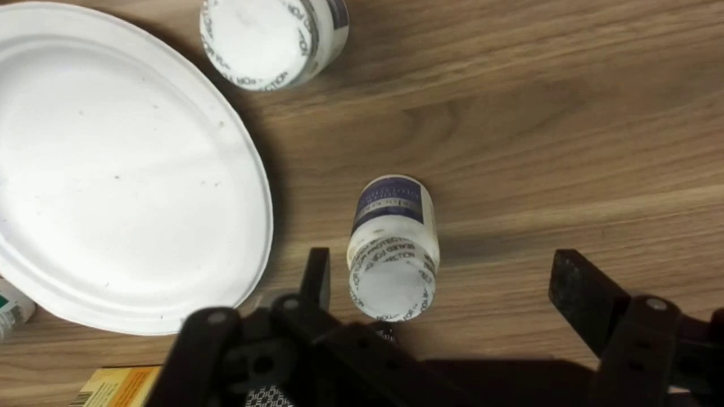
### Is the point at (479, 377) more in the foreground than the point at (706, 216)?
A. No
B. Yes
B

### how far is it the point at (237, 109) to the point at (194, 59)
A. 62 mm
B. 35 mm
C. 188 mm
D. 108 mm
B

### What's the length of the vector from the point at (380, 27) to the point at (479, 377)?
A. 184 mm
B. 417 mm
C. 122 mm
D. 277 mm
A

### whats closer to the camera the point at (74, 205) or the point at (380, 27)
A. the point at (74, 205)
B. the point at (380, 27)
B

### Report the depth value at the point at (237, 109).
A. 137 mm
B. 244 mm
B

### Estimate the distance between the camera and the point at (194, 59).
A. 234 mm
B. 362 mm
A

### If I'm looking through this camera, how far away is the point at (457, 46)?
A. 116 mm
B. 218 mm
B

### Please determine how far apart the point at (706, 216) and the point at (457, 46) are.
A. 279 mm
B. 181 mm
B

